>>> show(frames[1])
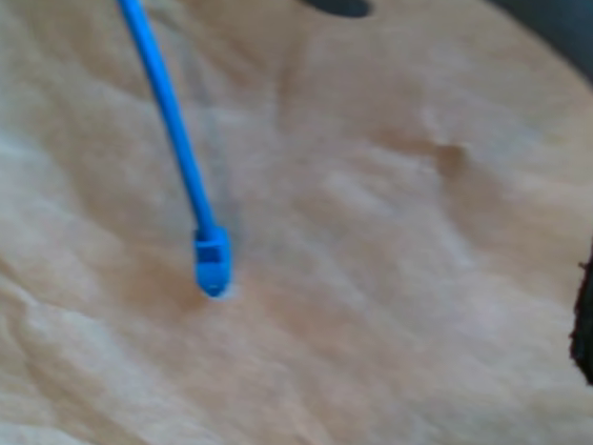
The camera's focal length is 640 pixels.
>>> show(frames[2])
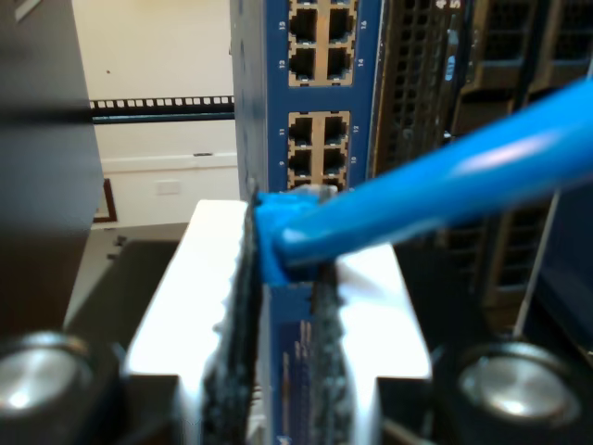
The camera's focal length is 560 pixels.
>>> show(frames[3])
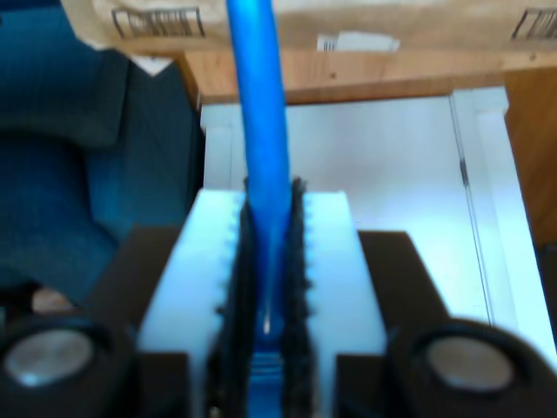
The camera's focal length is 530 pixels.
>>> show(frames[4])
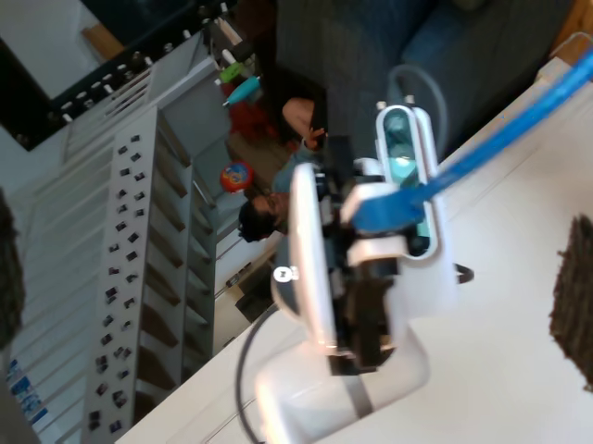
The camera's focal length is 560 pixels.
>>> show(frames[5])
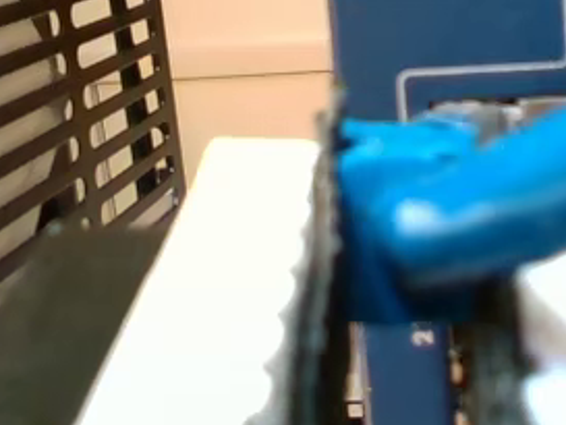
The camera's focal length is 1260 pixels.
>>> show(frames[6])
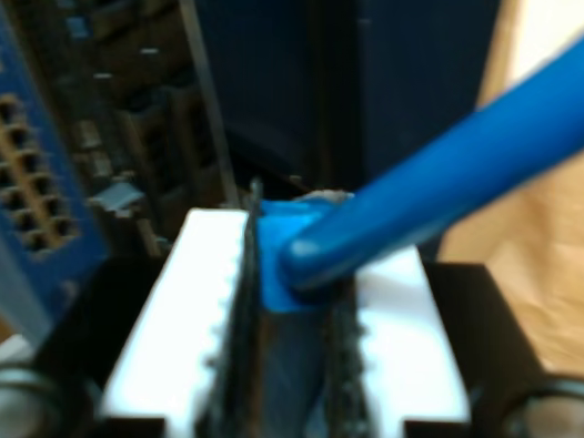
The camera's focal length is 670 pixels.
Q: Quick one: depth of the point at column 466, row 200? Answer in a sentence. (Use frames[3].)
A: The estimated depth of the point at column 466, row 200 from the camera is 70 inches.
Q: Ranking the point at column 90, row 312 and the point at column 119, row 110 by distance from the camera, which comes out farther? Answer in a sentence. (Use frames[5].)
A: Looking at the point at column 90, row 312 and the point at column 119, row 110, the one further back is the point at column 119, row 110.
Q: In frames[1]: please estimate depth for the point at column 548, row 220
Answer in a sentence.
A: The camera sees the point at column 548, row 220 at a depth of 10 inches.
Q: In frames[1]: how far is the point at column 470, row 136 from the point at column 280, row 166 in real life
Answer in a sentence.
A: A straight line from the point at column 280, row 166 to the point at column 470, row 136 would be 3 inches long.
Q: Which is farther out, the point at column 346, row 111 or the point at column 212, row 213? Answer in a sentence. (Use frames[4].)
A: Of the point at column 346, row 111 and the point at column 212, row 213, the one sitting further away is the point at column 212, row 213.
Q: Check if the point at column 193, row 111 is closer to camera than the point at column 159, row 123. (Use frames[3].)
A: No.
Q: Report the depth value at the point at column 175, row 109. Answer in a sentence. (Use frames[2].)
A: Relative to the camera, the point at column 175, row 109 sits at a depth of 32 inches.
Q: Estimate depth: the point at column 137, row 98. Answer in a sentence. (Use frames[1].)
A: The scene depth at the point at column 137, row 98 is 9 inches.
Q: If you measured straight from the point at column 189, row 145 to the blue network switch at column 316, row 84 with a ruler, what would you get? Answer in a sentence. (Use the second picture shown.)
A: A string stretched from the point at column 189, row 145 to the blue network switch at column 316, row 84 would measure 93 inches.
